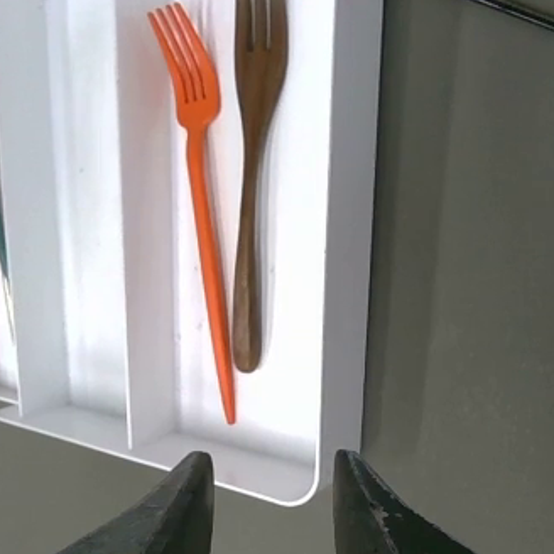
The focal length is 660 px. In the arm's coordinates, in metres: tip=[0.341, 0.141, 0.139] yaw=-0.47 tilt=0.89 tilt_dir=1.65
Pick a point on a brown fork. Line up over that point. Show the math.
Brown fork: at (250, 178)
Where the gripper would land: (452, 387)
Offset right in the image ≈ -0.084 m
Offset up in the image ≈ 0.082 m
Image right, in the arm's axes = (cos(yaw), sin(yaw)) = (cos(-0.47), sin(-0.47)) = (0.892, -0.453)
Image up, in the arm's axes = (-sin(yaw), cos(yaw)) = (0.453, 0.892)
Move = offset right × image right + offset up × image up = -0.084 × (0.892, -0.453) + 0.082 × (0.453, 0.892) = (-0.038, 0.111) m
Target = tip + move = (0.341, 0.141) + (-0.038, 0.111) = (0.303, 0.252) m
Distance to move = √((-0.038)² + 0.111²) = 0.117 m
Lined up before moving (within 0.02 m)? 0.117 ≥ 0.02, so no
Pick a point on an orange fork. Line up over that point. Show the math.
Orange fork: at (201, 203)
Where the gripper would land: (452, 387)
Offset right in the image ≈ -0.109 m
Offset up in the image ≈ 0.073 m
Image right, in the arm's axes = (cos(yaw), sin(yaw)) = (cos(-0.47), sin(-0.47)) = (0.892, -0.453)
Image up, in the arm's axes = (-sin(yaw), cos(yaw)) = (0.453, 0.892)
Move = offset right × image right + offset up × image up = -0.109 × (0.892, -0.453) + 0.073 × (0.453, 0.892) = (-0.064, 0.114) m
Target = tip + move = (0.341, 0.141) + (-0.064, 0.114) = (0.277, 0.255) m
Distance to move = √((-0.064)² + 0.114²) = 0.131 m
Lined up before moving (within 0.02 m)? 0.131 ≥ 0.02, so no
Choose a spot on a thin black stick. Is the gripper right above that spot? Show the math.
Thin black stick: at (519, 10)
Where the gripper would land: (452, 387)
Offset right in the image ≈ 0.020 m
Offset up in the image ≈ 0.130 m
Image right, in the arm's axes = (cos(yaw), sin(yaw)) = (cos(-0.47), sin(-0.47)) = (0.892, -0.453)
Image up, in the arm's axes = (-sin(yaw), cos(yaw)) = (0.453, 0.892)
Move = offset right × image right + offset up × image up = 0.020 × (0.892, -0.453) + 0.130 × (0.453, 0.892) = (0.077, 0.107) m
Target = tip + move = (0.341, 0.141) + (0.077, 0.107) = (0.418, 0.248) m
Distance to move = √(0.077² + 0.107²) = 0.132 m
Lined up (within 0.02 m)? 0.132 ≥ 0.02, so no
